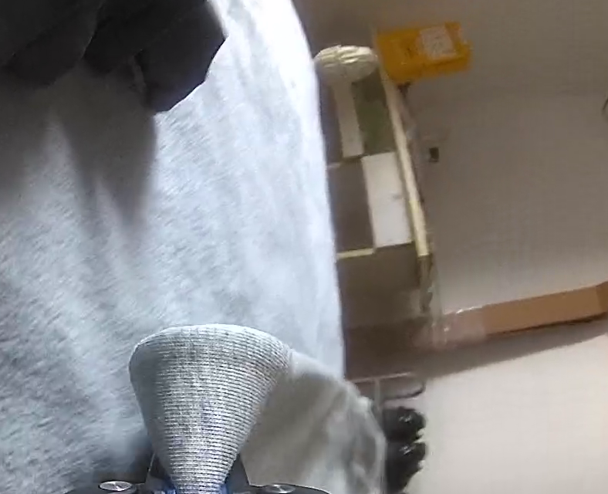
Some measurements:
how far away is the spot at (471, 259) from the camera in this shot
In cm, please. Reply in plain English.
In camera coordinates, the spot at (471, 259) has a depth of 186.6 cm.

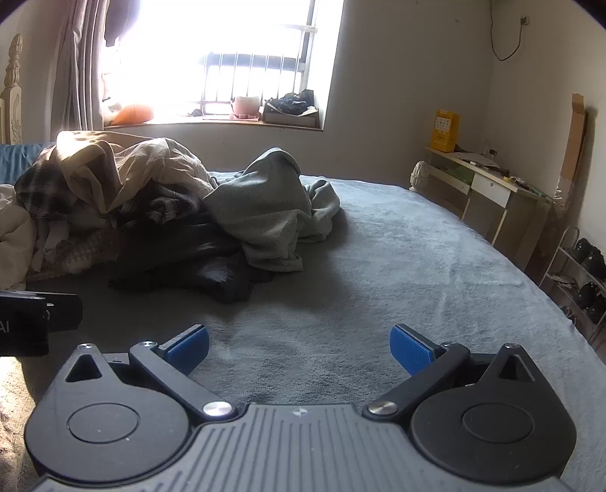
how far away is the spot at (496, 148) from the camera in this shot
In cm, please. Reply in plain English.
In camera coordinates, the spot at (496, 148) has a depth of 147.4 cm.

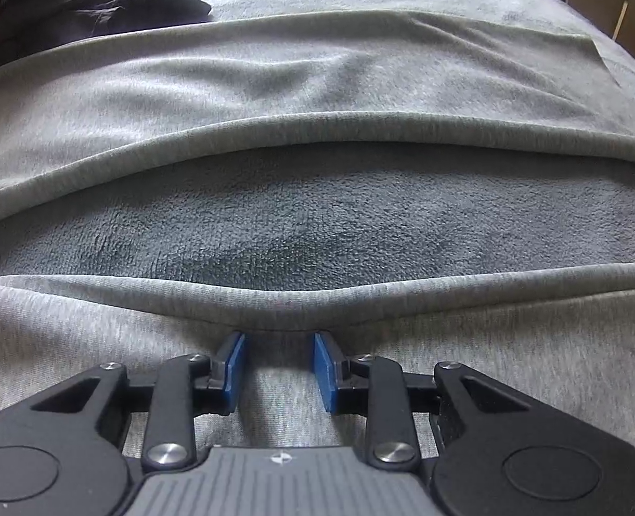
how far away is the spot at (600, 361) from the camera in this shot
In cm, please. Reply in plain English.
In camera coordinates, the spot at (600, 361) has a depth of 14.2 cm.

